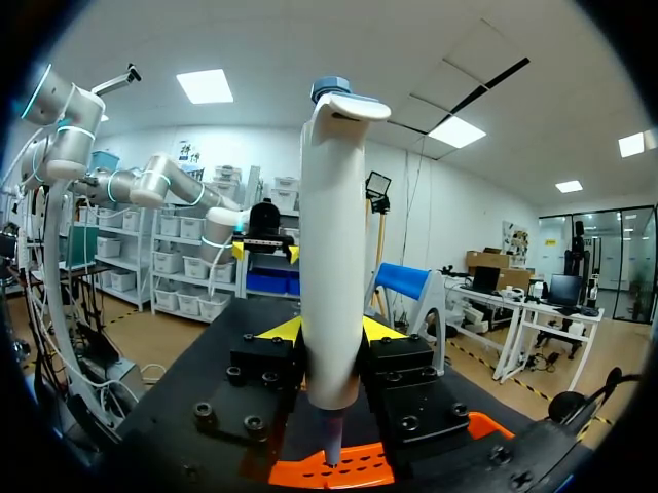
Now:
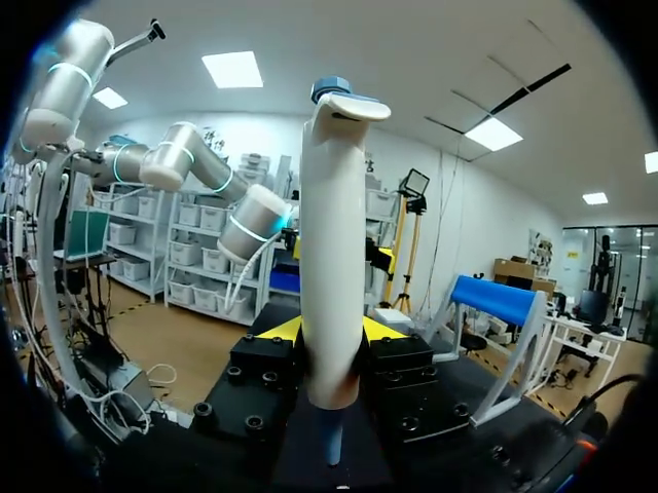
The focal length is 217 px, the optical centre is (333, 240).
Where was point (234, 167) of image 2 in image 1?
[209, 180]
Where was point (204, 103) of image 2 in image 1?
[179, 117]
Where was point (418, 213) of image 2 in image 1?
[383, 212]
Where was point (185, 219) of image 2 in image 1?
[166, 230]
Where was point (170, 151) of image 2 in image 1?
[151, 178]
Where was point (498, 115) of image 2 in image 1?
[458, 114]
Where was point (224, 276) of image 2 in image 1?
[205, 282]
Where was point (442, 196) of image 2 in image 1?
[408, 195]
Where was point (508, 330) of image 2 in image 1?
[484, 319]
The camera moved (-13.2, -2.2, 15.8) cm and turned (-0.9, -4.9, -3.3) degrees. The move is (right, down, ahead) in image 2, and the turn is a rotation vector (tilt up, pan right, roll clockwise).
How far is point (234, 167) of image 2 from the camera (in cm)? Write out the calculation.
Same point in image 1: (209, 180)
Lens distortion: too large to triangulate
Depth by eye ~ 243.5 cm
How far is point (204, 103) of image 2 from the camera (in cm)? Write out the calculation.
Same point in image 1: (179, 117)
Lens distortion: too large to triangulate
Depth by eye ~ 212.7 cm
